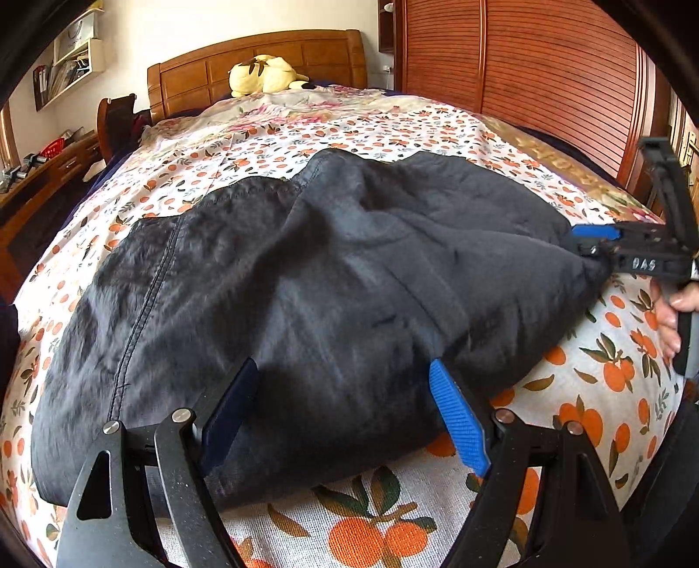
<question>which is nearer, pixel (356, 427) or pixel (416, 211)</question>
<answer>pixel (356, 427)</answer>
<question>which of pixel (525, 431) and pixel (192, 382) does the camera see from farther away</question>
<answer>pixel (192, 382)</answer>
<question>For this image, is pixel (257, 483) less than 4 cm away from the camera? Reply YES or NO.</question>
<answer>NO</answer>
